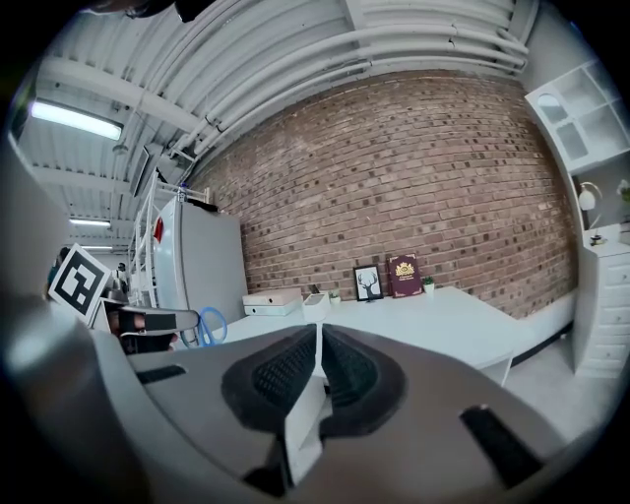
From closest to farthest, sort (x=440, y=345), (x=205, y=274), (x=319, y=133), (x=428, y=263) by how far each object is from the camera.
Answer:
(x=440, y=345) → (x=428, y=263) → (x=205, y=274) → (x=319, y=133)

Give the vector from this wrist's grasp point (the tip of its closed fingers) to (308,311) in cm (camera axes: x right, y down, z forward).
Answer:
(-3.2, 22.8, 56.6)

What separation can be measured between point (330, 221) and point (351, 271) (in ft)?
1.145

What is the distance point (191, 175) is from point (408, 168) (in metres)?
2.913

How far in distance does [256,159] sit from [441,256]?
1687 mm

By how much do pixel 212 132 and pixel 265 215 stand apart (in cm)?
128.6

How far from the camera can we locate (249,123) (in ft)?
4.242

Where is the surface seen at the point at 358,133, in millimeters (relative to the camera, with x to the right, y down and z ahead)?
(306, -867, 895)

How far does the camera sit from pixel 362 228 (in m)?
0.890

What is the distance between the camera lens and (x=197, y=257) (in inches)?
31.67

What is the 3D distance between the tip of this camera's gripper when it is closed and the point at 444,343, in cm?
43.6

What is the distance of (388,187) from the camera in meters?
0.831

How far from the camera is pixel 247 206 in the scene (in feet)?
4.137

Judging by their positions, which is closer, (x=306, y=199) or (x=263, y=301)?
(x=263, y=301)

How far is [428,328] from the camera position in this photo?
0.380 metres

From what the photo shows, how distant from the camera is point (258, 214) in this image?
120.4cm

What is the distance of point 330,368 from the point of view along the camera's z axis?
8.8 cm

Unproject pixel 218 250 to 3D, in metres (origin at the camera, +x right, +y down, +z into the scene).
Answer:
(-0.712, -0.011, 0.958)

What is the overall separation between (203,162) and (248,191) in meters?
1.398

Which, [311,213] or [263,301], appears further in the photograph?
[311,213]

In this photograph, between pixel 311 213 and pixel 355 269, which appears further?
pixel 311 213

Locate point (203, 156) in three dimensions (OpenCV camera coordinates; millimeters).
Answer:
(-1705, -1445, 1680)

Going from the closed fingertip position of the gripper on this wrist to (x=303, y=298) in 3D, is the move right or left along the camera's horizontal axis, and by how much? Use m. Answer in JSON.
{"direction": "left", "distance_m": 0.087}

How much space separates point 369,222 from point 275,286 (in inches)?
32.67

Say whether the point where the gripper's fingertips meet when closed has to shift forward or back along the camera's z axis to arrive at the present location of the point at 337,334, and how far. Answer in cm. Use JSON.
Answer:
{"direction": "back", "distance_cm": 1.7}

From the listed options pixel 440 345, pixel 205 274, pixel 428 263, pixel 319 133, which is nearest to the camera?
pixel 440 345

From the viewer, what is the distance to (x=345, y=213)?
3.057ft
